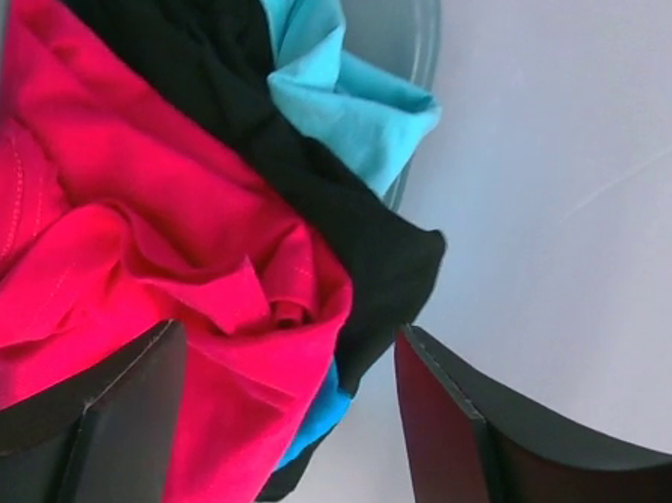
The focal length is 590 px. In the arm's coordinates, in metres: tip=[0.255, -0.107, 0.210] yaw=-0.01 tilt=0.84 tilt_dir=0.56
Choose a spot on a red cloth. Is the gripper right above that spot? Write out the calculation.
Red cloth: at (122, 221)
Spot straight below the gripper: (120, 225)
Offset right in the image: about 0.001 m
Offset up in the image: about 0.001 m
Image right, in the arm's axes = (cos(yaw), sin(yaw)) = (cos(-0.01), sin(-0.01)) = (1.000, -0.010)
Image up, in the arm's axes = (-sin(yaw), cos(yaw)) = (0.010, 1.000)
Move = offset right * image right + offset up * image up = 0.001 * (1.000, -0.010) + 0.001 * (0.010, 1.000) = (0.001, 0.001) m
New position = tip + move = (0.255, -0.107) + (0.001, 0.001) = (0.256, -0.106) m
Distance to move = sqrt(0.001^2 + 0.001^2) = 0.001 m
Lined up (within 0.02 m)? 0.001 < 0.02, so yes
